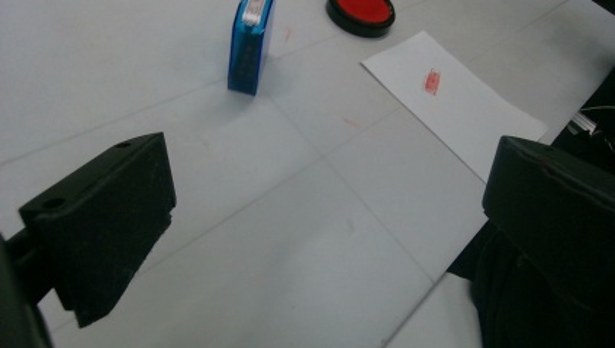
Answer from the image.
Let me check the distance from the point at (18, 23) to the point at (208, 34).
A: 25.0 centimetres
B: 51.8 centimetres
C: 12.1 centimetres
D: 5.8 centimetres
C

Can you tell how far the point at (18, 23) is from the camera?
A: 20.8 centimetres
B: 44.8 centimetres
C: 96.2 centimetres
A

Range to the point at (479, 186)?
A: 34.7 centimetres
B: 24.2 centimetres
B

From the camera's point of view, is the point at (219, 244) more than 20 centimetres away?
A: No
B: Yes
A

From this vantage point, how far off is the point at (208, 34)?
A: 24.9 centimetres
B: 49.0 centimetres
A

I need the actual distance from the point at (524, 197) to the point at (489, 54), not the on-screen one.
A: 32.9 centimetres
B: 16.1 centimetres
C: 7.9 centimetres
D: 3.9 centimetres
A

